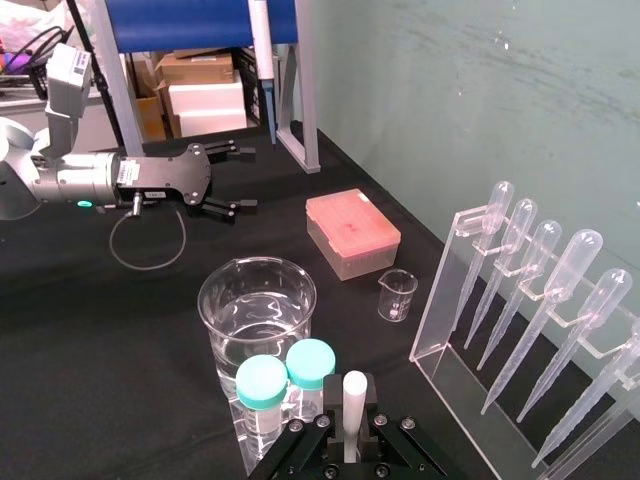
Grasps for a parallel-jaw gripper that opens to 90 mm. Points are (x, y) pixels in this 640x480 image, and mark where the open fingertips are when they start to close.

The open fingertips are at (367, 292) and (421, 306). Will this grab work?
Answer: Yes

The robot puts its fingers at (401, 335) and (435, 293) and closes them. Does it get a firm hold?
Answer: No

